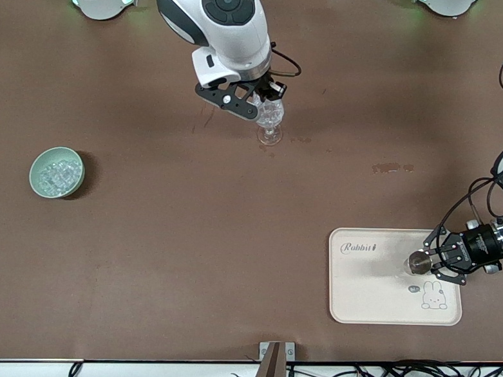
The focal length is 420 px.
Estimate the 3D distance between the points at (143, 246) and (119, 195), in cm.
15.2
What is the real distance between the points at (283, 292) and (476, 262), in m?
0.432
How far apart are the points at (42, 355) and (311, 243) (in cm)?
67.3
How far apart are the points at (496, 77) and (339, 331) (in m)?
0.813
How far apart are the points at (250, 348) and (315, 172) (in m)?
0.448
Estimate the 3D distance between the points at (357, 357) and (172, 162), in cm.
65.6
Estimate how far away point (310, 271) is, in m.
1.026
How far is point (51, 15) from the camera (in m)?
1.305
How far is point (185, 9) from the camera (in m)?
0.584
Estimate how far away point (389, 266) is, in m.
1.021
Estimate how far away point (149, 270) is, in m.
1.036
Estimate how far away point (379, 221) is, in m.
1.063
